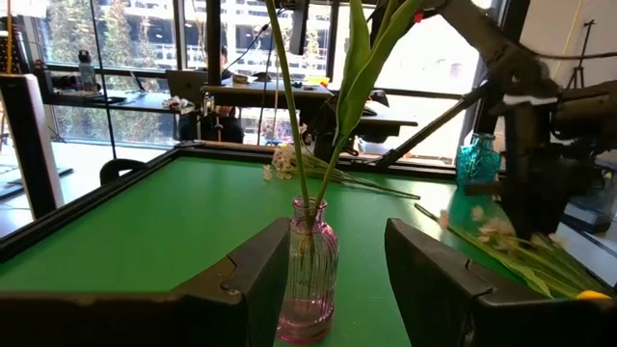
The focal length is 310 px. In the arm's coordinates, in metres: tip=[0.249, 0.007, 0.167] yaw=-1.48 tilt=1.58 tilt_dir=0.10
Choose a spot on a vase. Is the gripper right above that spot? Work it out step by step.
Vase: pixel (307, 309)
Going straight down, the gripper lands: below the picture
Error right in the picture ~ -0.004 m
Error up in the picture ~ 0.113 m
Picture right, in the arm's axes = (cos(yaw), sin(yaw)) = (cos(-1.48), sin(-1.48)) = (0.091, -0.996)
Picture up, in the arm's axes = (-sin(yaw), cos(yaw)) = (0.996, 0.091)
Move = error right * picture right + error up * picture up = -0.004 * (0.091, -0.996) + 0.113 * (0.996, 0.091) = (0.112, 0.014) m
Target = tip + move = (0.249, 0.007) + (0.112, 0.014) = (0.361, 0.021) m
Distance to move = sqrt(0.112**2 + 0.014**2) = 0.113 m
Lined up (within 0.02 m)? 0.113 >= 0.02, so no
